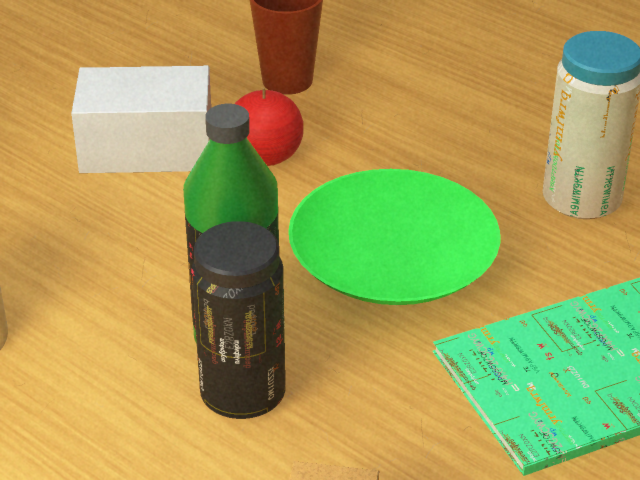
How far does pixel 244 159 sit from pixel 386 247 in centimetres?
22.8

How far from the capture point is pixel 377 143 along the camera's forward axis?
1319 millimetres

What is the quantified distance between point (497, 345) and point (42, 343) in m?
0.346

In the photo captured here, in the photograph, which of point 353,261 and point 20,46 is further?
point 20,46

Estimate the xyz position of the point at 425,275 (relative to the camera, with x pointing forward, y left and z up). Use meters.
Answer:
(1.169, -0.085, -0.028)

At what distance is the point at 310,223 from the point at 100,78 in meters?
0.242

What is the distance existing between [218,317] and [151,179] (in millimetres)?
320

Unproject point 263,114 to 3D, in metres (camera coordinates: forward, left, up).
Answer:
(1.250, 0.048, 0.108)

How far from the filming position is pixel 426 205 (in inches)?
48.17

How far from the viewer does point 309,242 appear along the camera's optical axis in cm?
118.1

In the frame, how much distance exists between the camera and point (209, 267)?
96.6 cm

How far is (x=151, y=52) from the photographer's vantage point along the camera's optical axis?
1.439 m

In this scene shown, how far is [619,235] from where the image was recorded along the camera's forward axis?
121.6 centimetres

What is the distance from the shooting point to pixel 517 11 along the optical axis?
4.929ft

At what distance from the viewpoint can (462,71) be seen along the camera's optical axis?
1413mm

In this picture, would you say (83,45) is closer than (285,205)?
No

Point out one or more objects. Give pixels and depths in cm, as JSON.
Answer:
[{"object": "jar", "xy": [592, 124], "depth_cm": 116.5}, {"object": "box", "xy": [140, 118], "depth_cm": 124.7}]

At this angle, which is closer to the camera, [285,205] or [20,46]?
[285,205]
